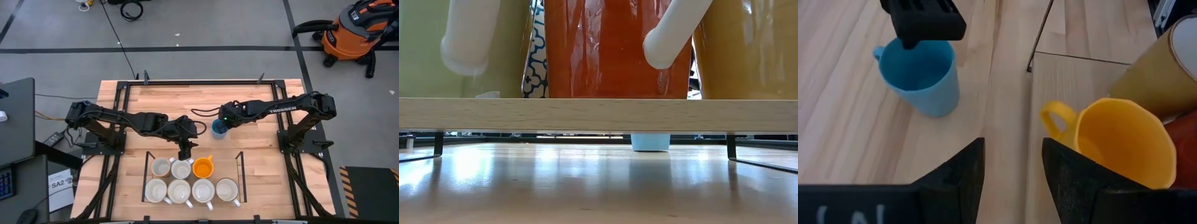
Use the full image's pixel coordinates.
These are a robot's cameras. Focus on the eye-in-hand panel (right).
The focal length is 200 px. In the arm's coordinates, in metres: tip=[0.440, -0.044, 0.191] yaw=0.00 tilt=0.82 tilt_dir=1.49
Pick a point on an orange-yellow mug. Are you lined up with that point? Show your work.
Orange-yellow mug: at (1122, 143)
Where the gripper would land if lowered vertically: (994, 189)
Gap right in the picture ≈ 0.132 m
Gap up in the picture ≈ 0.037 m
Picture right, in the arm's axes = (cos(yaw), sin(yaw)) = (cos(0.00), sin(0.00)) = (1.000, 0.000)
Picture up, in the arm's axes = (-sin(yaw), cos(yaw)) = (0.000, 1.000)
Move = gap right × picture right + gap up × picture up = 0.132 × (1.000, 0.000) + 0.037 × (0.000, 1.000) = (0.132, 0.037) m
Target = tip + move = (0.440, -0.044) + (0.132, 0.037) = (0.572, -0.007) m
Distance to move = √(0.132² + 0.037²) = 0.137 m
Lined up (within 0.02 m)? 0.137 ≥ 0.02, so no
